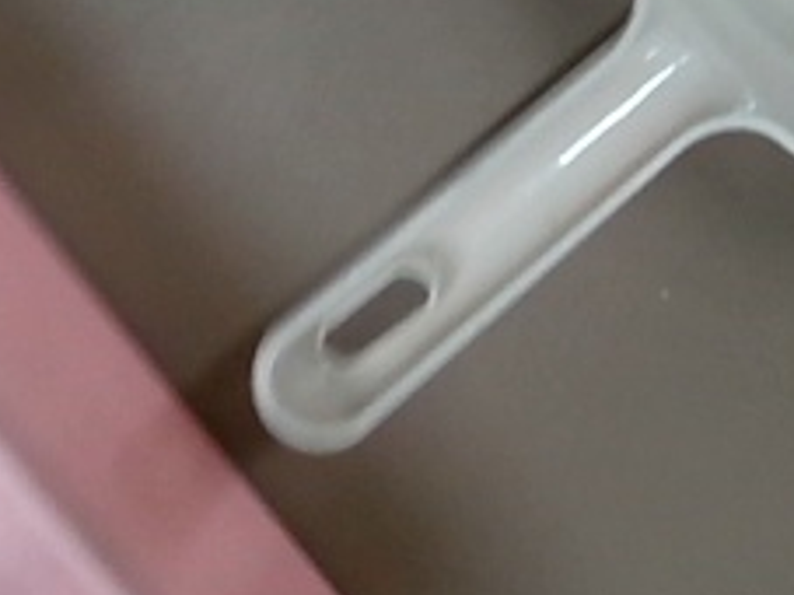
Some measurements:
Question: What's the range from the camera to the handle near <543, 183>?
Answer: Maybe 33.0 cm.

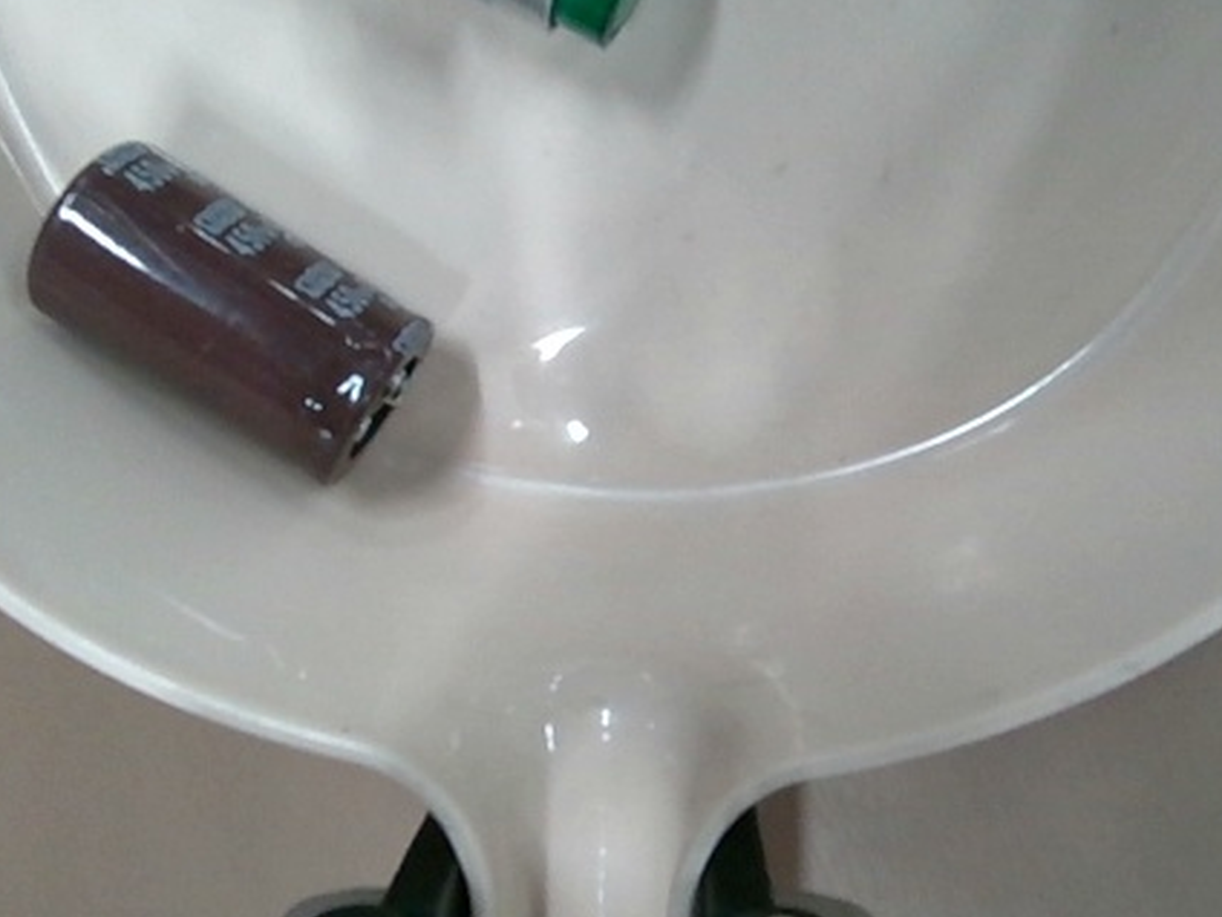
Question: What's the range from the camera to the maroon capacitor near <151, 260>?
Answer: Maybe 16.1 cm.

